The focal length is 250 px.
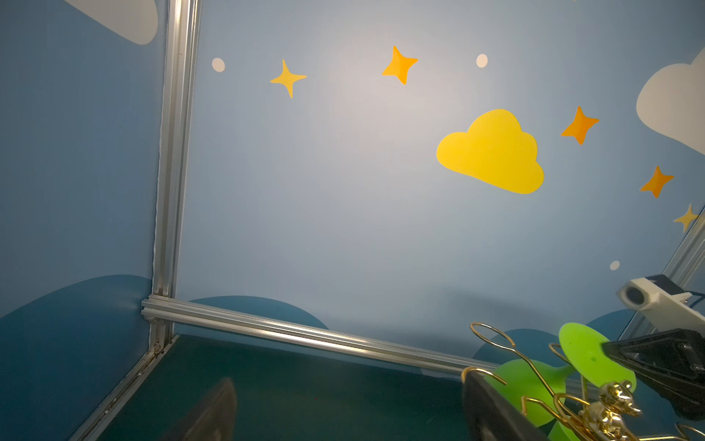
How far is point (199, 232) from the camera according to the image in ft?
1.625

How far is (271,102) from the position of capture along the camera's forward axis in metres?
0.438

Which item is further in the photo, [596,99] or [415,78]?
[596,99]

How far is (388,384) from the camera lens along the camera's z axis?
0.583 metres

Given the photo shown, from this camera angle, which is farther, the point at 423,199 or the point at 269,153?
the point at 423,199

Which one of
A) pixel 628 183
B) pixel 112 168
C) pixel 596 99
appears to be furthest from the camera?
pixel 628 183

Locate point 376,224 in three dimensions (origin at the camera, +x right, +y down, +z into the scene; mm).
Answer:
(61, -39, 527)

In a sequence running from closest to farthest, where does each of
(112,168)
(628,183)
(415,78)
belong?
(112,168) → (415,78) → (628,183)

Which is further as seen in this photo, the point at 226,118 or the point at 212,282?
the point at 212,282

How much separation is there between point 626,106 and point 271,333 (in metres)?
0.843

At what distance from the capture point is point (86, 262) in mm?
354

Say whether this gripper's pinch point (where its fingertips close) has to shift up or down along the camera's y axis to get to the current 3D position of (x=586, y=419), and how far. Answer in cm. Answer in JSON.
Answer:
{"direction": "down", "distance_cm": 8.7}

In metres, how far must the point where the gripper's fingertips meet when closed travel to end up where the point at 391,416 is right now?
0.507

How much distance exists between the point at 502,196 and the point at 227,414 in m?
0.608

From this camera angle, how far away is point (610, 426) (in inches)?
7.90

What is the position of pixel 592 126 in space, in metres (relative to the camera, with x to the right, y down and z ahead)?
(0.499, -0.227, 0.506)

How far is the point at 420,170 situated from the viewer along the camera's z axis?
1.644ft

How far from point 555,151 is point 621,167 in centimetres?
16.4

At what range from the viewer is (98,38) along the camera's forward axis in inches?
11.71

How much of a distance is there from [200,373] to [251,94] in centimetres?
48.4

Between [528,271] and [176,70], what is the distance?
81.2 centimetres

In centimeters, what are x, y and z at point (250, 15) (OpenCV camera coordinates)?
(-15.5, -34.4, 39.9)

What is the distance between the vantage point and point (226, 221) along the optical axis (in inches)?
19.45

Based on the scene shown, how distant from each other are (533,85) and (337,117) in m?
0.378

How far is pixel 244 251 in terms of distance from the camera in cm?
51.6

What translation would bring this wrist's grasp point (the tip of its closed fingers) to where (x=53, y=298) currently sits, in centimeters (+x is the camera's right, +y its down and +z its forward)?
(-37.6, 1.1, 22.3)

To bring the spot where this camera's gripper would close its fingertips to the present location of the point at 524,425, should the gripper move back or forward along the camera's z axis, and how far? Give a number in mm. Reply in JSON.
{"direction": "back", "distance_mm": 26}
